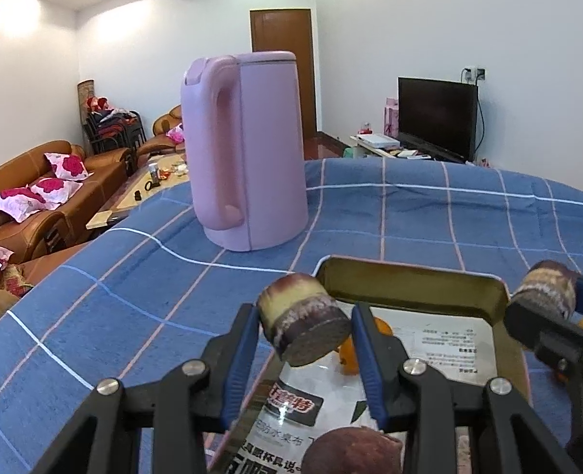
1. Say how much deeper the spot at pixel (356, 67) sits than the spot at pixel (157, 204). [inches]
91.9 inches
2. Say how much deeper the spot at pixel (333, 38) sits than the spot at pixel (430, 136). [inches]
55.9 inches
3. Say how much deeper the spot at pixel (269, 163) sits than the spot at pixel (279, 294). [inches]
7.1 inches
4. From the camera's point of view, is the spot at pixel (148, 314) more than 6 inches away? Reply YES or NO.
YES
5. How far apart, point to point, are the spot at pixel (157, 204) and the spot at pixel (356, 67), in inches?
120.7 inches
